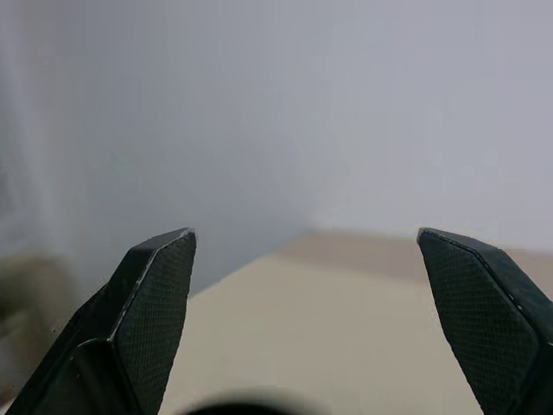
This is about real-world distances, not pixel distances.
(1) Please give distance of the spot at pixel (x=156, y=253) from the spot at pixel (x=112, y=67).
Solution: 90.6 cm.
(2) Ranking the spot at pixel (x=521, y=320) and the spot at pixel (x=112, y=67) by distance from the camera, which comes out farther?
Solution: The spot at pixel (x=112, y=67).
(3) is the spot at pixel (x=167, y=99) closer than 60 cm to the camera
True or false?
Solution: False.
